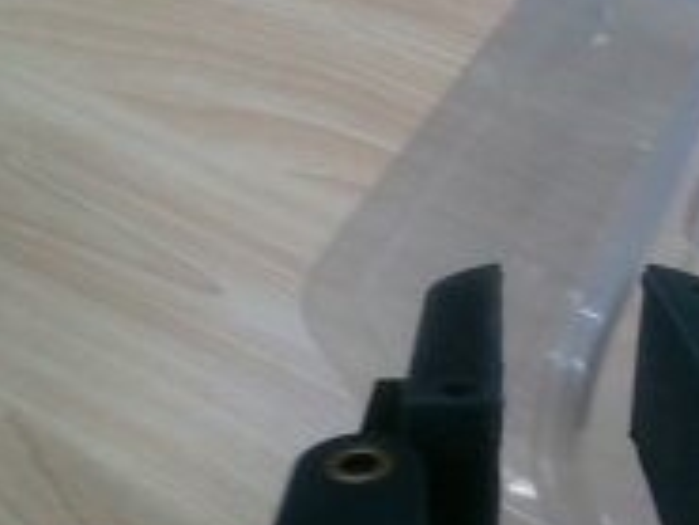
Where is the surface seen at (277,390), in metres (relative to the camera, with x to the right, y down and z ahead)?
(-0.018, 0.035, 0.225)

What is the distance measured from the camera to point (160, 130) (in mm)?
292

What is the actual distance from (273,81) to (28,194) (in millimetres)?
88

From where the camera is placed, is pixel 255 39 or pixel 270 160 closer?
pixel 270 160

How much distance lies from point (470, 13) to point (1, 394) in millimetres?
201

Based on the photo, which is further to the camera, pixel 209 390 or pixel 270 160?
pixel 270 160

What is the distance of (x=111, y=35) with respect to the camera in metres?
0.33

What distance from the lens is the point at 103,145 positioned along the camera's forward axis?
0.953ft

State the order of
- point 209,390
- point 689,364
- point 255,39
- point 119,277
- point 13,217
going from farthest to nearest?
point 255,39
point 13,217
point 119,277
point 209,390
point 689,364

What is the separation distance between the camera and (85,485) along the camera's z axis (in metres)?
0.22

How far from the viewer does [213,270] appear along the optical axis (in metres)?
0.25

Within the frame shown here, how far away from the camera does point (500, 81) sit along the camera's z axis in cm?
28.2

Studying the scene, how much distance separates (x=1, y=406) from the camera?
23.6 cm

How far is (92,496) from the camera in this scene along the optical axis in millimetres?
216

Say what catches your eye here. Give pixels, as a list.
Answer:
- clear lid (655, 149)

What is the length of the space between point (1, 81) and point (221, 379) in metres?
0.16

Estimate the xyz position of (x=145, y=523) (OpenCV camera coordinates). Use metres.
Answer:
(-0.049, 0.064, 0.209)

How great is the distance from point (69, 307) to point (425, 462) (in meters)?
0.20
